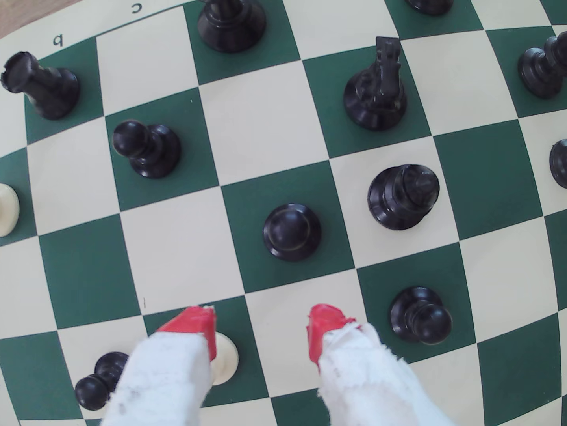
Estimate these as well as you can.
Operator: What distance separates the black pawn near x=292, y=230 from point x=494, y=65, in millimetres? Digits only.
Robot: 103
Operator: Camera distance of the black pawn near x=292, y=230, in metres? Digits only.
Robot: 0.132
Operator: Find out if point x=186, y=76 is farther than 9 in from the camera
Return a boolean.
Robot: false
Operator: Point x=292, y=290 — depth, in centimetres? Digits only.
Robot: 15.8
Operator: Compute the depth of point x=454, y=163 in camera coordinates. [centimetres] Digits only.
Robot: 15.8
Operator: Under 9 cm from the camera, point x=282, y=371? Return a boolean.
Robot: false
